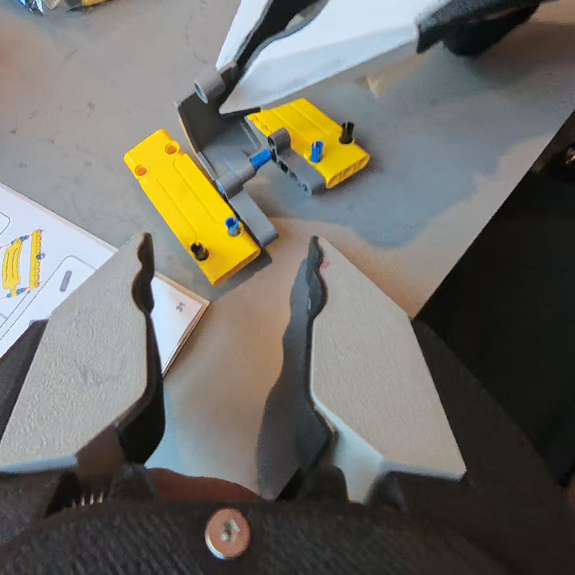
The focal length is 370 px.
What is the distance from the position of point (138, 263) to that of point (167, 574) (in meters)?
0.079

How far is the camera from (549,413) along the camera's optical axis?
0.821 ft

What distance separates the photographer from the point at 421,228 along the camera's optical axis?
17.5 cm

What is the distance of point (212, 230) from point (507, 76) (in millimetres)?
174

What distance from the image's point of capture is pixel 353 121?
191mm

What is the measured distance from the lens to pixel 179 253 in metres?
0.162

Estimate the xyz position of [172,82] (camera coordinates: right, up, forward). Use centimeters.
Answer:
(-6.4, 11.3, 19.2)

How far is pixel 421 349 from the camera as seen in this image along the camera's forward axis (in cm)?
9.0

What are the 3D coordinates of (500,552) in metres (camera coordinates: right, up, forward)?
(0.028, -0.036, 0.058)

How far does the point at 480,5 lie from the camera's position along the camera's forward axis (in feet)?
0.331

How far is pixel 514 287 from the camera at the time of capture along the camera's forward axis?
10.75 inches

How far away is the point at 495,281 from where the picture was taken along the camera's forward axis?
27.6cm

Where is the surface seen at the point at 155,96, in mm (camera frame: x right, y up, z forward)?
(-73, 104, 188)

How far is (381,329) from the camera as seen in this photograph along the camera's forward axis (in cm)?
9.4

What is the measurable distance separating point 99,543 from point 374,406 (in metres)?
0.051
